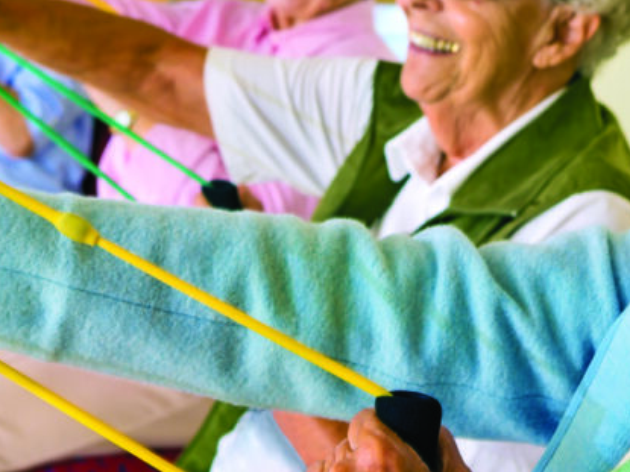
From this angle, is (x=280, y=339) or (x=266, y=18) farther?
(x=266, y=18)

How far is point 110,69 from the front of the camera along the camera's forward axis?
2187 millimetres

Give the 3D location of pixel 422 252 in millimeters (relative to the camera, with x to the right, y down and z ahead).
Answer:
(96, 15, 1327)

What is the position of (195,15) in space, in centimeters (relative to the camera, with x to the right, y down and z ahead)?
(-23, -42, 285)

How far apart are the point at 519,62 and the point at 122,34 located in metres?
0.66

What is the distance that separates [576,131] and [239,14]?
1.25m

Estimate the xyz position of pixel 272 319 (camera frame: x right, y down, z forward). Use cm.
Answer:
(-4, 7, 126)

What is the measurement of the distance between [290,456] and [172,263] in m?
0.37

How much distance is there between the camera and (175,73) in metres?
2.21

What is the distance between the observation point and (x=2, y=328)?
1.17 m

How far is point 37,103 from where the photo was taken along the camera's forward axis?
9.51 feet

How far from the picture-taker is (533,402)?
1.32 meters

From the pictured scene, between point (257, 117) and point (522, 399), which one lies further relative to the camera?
point (257, 117)

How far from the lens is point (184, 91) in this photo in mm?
2211

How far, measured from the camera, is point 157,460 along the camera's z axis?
111cm

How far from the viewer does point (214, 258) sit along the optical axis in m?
1.24

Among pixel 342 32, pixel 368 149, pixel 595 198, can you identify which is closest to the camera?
pixel 595 198

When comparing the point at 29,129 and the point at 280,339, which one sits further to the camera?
the point at 29,129

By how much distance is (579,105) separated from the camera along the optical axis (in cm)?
178

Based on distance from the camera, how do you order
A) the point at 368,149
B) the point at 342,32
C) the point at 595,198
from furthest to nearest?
1. the point at 342,32
2. the point at 368,149
3. the point at 595,198

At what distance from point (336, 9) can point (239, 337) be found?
5.08ft

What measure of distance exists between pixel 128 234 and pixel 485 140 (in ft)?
2.30

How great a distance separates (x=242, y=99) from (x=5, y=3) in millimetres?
360
